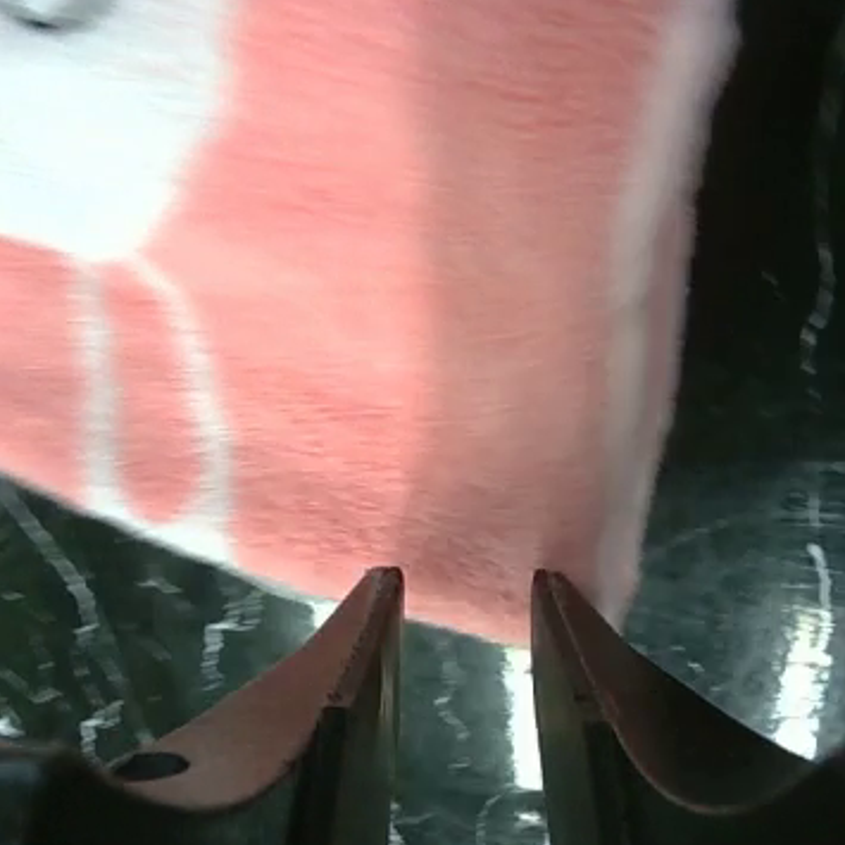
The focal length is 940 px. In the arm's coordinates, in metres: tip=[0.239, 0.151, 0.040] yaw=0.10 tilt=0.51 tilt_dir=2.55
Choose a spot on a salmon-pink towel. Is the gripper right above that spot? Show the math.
Salmon-pink towel: pixel (253, 222)
Where the gripper would land: (479, 571)
Gap right in the picture: about -0.035 m
Gap up in the picture: about 0.055 m
Picture right, in the arm's axes = (cos(yaw), sin(yaw)) = (cos(0.10), sin(0.10)) = (0.995, 0.100)
Picture up, in the arm's axes = (-sin(yaw), cos(yaw)) = (-0.100, 0.995)
Move = gap right * picture right + gap up * picture up = -0.035 * (0.995, 0.100) + 0.055 * (-0.100, 0.995) = (-0.040, 0.051) m
New position = tip + move = (0.239, 0.151) + (-0.040, 0.051) = (0.199, 0.202) m
Length of the move = sqrt((-0.040)^2 + 0.051^2) = 0.065 m
Lined up (within 0.02 m)? 0.065 >= 0.02, so no
